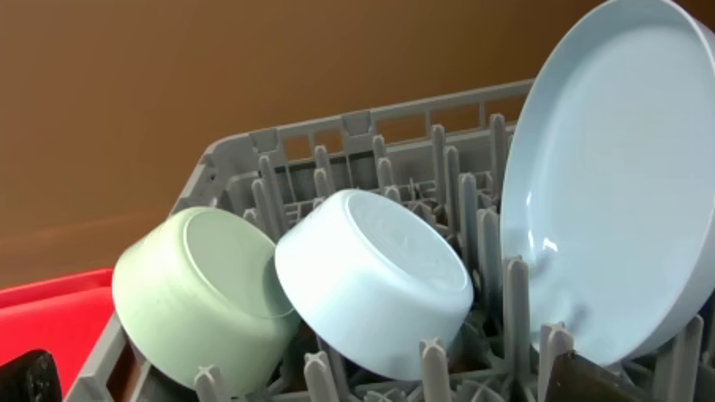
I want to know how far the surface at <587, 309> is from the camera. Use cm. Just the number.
29
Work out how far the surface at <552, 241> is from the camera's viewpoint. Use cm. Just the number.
34
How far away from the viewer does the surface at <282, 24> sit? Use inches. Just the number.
22
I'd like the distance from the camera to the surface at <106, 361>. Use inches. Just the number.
10
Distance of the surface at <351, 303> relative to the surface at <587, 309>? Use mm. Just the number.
132
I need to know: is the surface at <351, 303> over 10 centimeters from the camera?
Yes.
